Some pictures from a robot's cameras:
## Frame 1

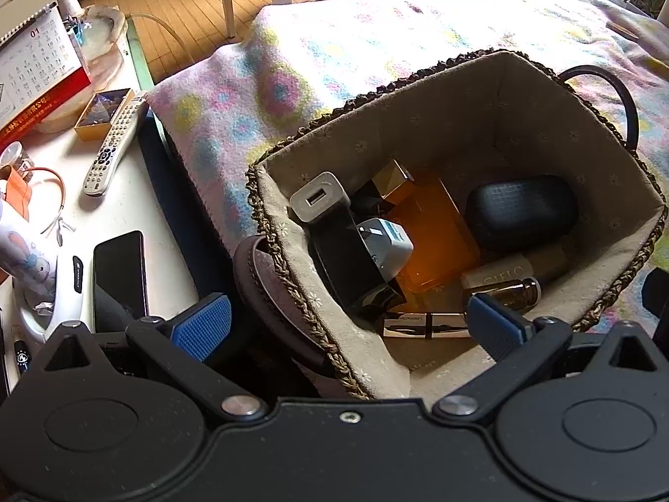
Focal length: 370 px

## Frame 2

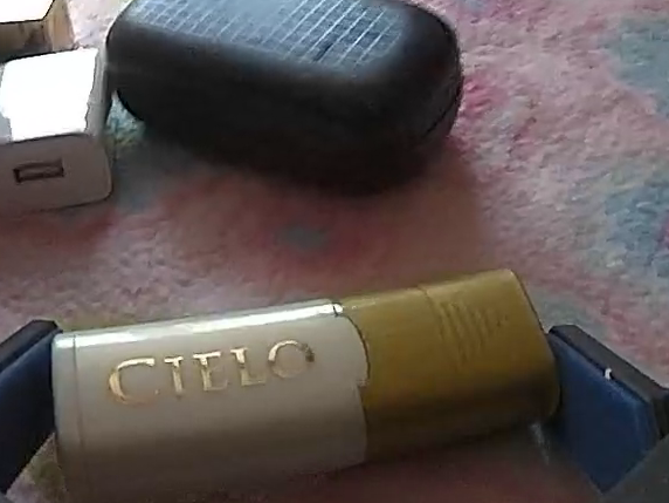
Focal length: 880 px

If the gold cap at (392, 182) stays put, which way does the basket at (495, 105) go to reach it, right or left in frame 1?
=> Left
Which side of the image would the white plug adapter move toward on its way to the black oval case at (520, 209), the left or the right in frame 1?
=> Right
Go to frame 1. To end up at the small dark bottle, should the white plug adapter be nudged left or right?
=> Right
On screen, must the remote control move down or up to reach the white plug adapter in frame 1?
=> Down
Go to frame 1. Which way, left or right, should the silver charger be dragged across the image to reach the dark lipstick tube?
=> Right
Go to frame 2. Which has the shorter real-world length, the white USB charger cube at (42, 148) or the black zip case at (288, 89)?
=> The white USB charger cube
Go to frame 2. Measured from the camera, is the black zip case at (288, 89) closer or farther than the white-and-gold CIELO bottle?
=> Farther
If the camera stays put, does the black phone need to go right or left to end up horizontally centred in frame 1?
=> Right
